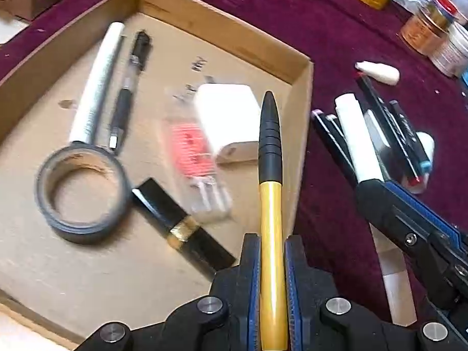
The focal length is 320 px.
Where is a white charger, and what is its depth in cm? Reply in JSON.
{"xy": [230, 119], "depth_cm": 22.7}
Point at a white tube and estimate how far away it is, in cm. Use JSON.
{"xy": [97, 84], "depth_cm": 20.4}
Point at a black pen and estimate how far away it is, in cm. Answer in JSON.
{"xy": [128, 94], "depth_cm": 21.7}
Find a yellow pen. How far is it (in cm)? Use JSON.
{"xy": [273, 258], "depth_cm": 10.8}
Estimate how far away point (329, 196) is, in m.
0.274
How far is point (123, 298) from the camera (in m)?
0.152
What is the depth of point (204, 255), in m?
0.172
